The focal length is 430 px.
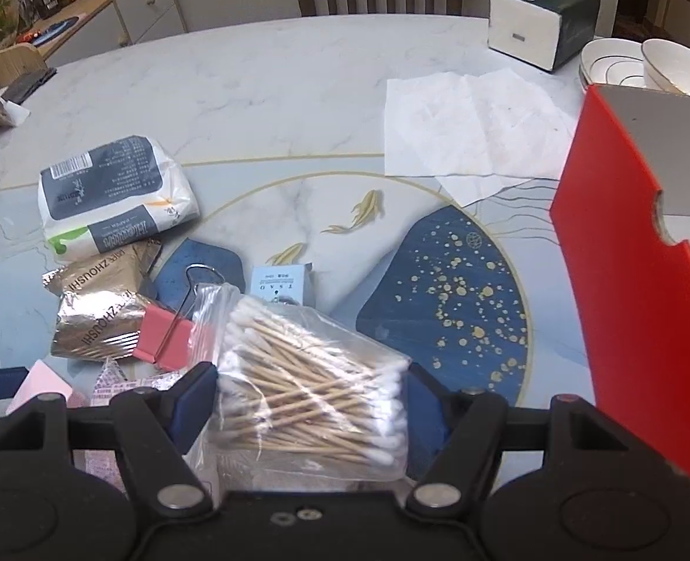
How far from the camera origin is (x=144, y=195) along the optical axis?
0.299 meters

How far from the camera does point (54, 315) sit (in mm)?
275

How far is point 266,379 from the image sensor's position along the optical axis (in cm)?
13.8

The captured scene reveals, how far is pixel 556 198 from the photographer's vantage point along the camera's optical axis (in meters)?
0.271

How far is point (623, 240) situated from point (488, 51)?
1.108 feet

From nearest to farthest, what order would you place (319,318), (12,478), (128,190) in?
(12,478) < (319,318) < (128,190)

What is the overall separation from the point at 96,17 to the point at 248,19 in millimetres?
506

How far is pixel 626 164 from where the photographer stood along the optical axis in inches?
6.93

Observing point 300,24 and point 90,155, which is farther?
point 300,24

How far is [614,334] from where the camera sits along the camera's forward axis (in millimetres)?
195

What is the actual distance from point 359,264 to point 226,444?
16.7 centimetres

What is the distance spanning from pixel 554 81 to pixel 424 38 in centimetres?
15.9

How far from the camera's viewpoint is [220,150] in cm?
36.0

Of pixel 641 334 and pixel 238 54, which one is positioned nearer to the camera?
pixel 641 334

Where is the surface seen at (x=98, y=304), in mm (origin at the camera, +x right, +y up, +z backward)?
(-149, -15, -235)

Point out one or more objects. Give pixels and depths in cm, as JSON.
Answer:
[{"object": "swab bag", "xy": [309, 373], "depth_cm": 13.8}, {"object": "red box", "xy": [636, 291], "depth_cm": 17.4}]

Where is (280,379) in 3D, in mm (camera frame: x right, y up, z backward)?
(-20, -32, -138)

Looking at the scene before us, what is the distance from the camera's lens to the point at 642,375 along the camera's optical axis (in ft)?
0.540
